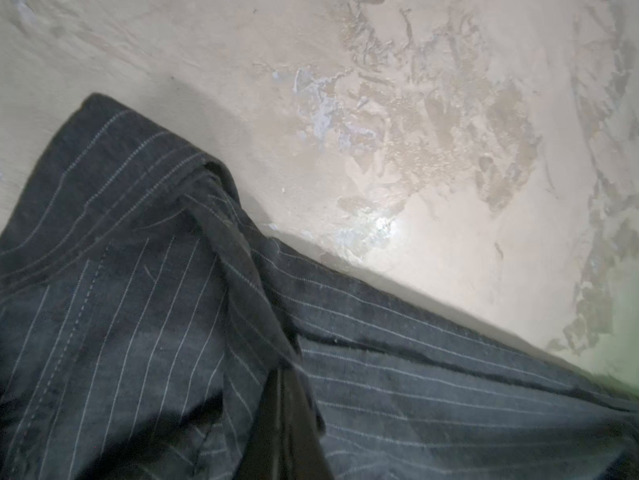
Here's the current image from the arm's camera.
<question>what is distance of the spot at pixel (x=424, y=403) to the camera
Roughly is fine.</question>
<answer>0.22 m</answer>
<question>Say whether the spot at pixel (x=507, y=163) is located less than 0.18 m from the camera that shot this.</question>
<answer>no</answer>
